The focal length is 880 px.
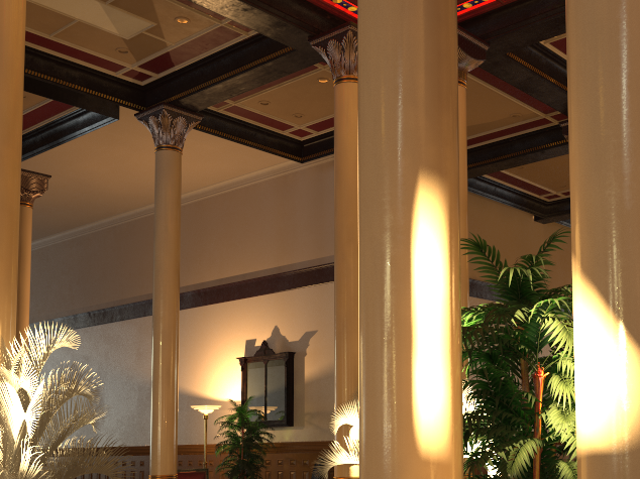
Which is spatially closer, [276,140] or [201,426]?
[276,140]

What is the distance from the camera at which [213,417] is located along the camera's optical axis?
54.6ft

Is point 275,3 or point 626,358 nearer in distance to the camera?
point 626,358

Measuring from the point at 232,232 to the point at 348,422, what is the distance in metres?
8.36

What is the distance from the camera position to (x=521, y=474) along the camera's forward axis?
3256mm

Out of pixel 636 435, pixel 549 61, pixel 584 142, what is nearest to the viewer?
pixel 636 435

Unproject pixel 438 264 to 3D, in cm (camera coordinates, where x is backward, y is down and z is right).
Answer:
(-287, 8, 39)

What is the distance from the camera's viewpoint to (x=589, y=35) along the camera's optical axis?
2478mm

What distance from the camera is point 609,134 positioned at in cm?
237

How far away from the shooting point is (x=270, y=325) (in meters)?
15.9

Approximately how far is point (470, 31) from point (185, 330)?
9317mm

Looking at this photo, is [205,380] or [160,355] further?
[205,380]

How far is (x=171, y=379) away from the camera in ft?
39.1

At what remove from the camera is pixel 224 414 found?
16.4 metres

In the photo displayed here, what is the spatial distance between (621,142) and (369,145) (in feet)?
3.04

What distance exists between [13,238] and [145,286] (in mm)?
11872

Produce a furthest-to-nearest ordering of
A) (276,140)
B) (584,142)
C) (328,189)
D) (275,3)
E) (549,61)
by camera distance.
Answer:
(328,189) → (276,140) → (549,61) → (275,3) → (584,142)

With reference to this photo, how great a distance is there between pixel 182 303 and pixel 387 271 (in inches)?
603

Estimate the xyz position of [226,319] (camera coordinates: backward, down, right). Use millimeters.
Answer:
(-16813, 1516, -1727)

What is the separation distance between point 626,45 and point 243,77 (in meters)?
9.50

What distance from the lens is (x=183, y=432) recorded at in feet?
56.5

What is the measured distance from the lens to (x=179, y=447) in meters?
17.2

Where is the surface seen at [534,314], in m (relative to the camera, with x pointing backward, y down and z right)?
(-3.20, 0.27, 0.80)
